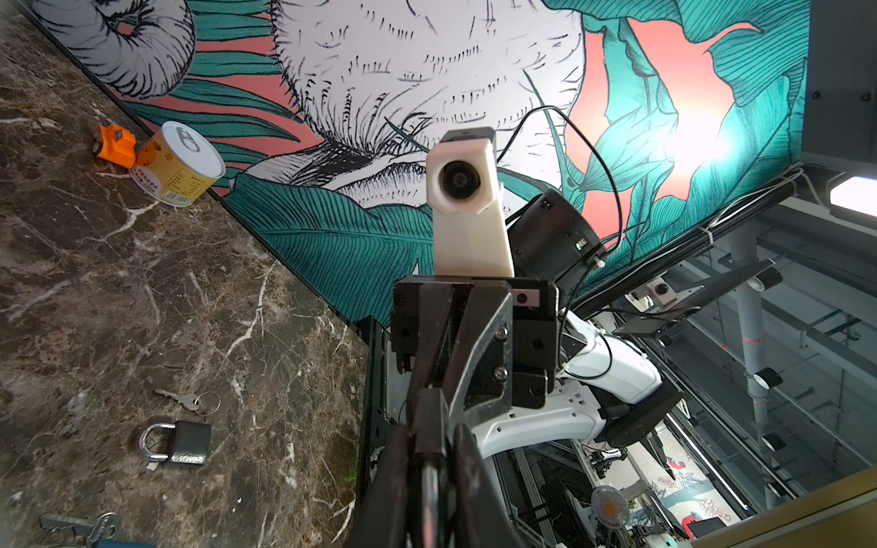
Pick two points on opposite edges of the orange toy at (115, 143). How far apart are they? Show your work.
Actual span ~ 3.8 cm
Edge pixels: (109, 161), (122, 127)
Apparent span = sqrt((122 - 109)**2 + (161 - 127)**2) = 36 px
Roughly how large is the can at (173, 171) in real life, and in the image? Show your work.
Actual span ~ 9.3 cm
Edge pixels: (151, 195), (204, 138)
Apparent span = sqrt((204 - 151)**2 + (195 - 138)**2) = 78 px
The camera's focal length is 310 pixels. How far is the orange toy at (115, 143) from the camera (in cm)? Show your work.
Depth = focal length * actual span / apparent span = 310 * 3.8 / 36 = 32.7 cm
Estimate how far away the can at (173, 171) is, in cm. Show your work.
Depth = focal length * actual span / apparent span = 310 * 9.3 / 78 = 37.0 cm
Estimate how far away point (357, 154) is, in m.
0.54
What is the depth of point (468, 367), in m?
0.12
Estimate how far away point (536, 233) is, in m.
0.24
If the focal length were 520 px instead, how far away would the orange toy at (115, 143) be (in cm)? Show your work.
Depth = focal length * actual span / apparent span = 520 * 3.8 / 36 = 54.9 cm
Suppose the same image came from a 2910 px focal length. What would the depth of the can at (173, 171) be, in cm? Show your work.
Depth = focal length * actual span / apparent span = 2910 * 9.3 / 78 = 347.0 cm
